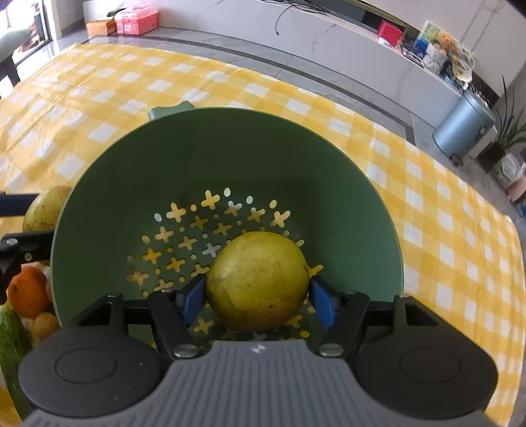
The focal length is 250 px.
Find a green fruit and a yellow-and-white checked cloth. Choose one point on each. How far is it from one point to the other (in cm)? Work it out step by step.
Green fruit: pixel (258, 276), depth: about 11.7 cm
Yellow-and-white checked cloth: pixel (461, 251), depth: about 24.2 cm
Gap across the image: about 26.7 cm
Depth gap = 24.2 - 11.7 = 12.5 cm
Straight-line distance = sqrt(gap across the image^2 + depth gap^2) = sqrt(26.7^2 + 12.5^2) = 29.5 cm
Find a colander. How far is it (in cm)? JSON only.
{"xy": [147, 220], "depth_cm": 17.7}
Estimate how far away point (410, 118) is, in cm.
115.6
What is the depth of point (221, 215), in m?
0.208
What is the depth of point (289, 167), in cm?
17.8
